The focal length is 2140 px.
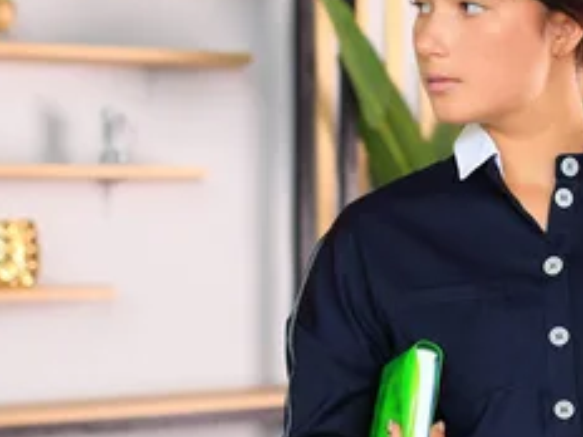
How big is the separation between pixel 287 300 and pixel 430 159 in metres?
0.40

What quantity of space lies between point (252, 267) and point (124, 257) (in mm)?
277

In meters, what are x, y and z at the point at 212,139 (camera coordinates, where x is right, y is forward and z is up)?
(-0.15, 4.19, 0.15)

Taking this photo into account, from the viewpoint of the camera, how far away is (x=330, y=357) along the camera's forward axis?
1.62 meters

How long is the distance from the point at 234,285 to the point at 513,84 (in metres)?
2.64

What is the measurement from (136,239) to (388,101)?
0.55 meters

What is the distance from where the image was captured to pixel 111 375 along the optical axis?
409 cm

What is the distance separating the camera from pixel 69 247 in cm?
404

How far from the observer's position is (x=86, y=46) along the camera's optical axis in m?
3.89

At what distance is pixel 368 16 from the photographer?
14.3 ft

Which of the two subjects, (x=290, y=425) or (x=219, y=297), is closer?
(x=290, y=425)

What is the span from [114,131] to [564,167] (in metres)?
2.35

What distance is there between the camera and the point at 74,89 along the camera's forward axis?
4030 mm

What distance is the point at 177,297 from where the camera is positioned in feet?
13.6

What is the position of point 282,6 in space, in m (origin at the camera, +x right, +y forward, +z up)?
(-0.02, 4.26, 0.42)

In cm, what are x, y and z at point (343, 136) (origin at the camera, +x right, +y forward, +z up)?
(10, 423, 16)

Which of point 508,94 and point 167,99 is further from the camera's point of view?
point 167,99

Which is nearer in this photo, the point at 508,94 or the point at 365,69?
the point at 508,94

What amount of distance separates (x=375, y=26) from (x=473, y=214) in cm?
272

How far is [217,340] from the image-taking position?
13.8 ft

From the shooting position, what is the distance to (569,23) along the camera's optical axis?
5.35 ft
